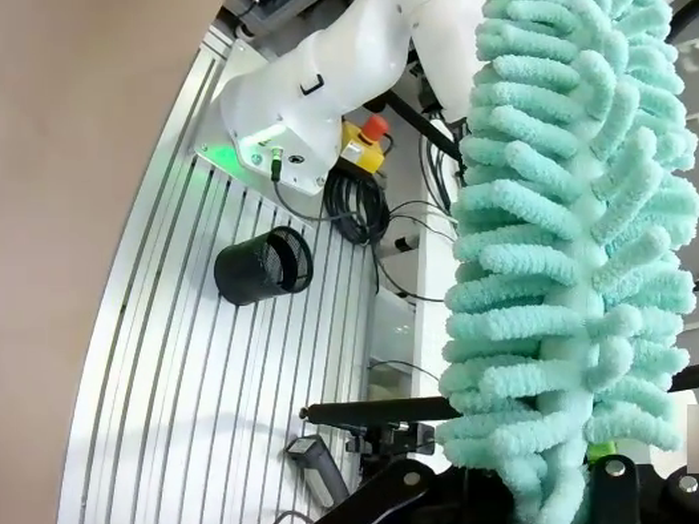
From the camera's point of view, which is nearer: the point at (355, 511) or the point at (473, 222)?
Answer: The point at (355, 511) sits closer.
Depth of the point at (477, 293) from the viewer?
Answer: Approximately 110 mm.
distance from the point at (477, 293) to the point at (355, 511)?
Answer: Straight line: 57 mm.
how far between the point at (517, 412) and the point at (630, 390)
Answer: Around 32 mm.
What's the 3D distance the point at (550, 226) to the point at (533, 486)?
Answer: Roughly 58 mm in a straight line.
depth from camera for the point at (550, 226)
Answer: The camera is 105 mm from the point at (550, 226).
In this image, is the point at (517, 412) over 50 mm away from the camera? Write 1 for yes and 0 for no.
Answer: 1
